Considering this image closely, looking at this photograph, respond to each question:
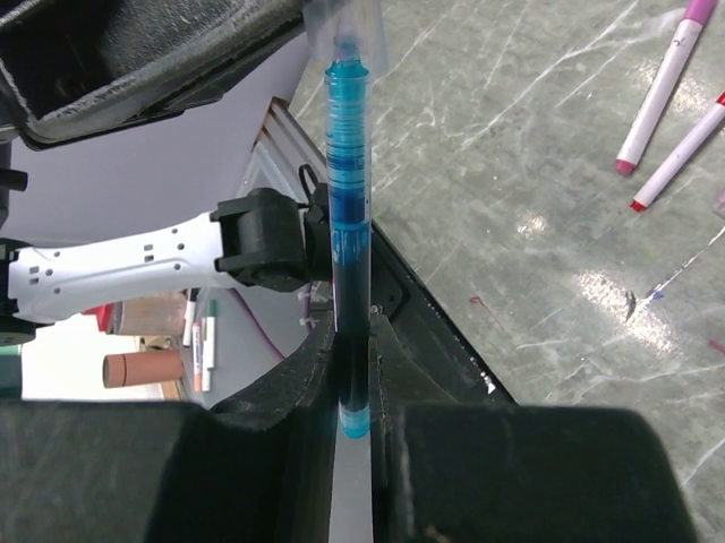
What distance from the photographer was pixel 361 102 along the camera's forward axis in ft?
0.293

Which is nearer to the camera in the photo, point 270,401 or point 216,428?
point 216,428

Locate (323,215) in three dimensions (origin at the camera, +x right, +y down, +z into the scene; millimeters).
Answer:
(-55, -62, 517)

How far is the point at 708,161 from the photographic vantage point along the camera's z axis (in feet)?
0.855

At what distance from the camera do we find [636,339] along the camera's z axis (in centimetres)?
28.5

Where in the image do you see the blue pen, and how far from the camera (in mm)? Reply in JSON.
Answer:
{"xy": [348, 192], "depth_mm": 98}

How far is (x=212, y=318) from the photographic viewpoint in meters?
0.768

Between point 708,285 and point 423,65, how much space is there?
0.313 meters

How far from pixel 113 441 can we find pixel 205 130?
2.225 ft

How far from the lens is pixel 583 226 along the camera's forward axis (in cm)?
31.3

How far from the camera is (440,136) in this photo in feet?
1.368

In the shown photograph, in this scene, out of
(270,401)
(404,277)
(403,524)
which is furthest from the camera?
(404,277)

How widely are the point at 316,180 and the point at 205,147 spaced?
0.217 m

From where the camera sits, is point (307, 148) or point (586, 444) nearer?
point (586, 444)

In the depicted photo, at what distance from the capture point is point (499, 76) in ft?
1.217

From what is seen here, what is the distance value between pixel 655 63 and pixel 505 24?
5.18 inches

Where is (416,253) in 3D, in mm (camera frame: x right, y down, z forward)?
(44, -15, 433)

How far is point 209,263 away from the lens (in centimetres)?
38.7
